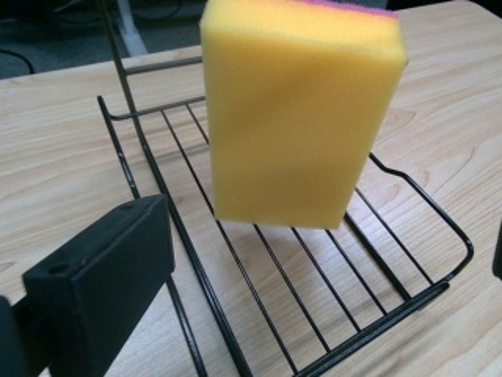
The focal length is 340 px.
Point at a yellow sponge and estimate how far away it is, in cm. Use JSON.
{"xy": [298, 113], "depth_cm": 13.0}
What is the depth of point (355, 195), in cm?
25.7
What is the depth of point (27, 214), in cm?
21.0
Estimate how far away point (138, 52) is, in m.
1.348
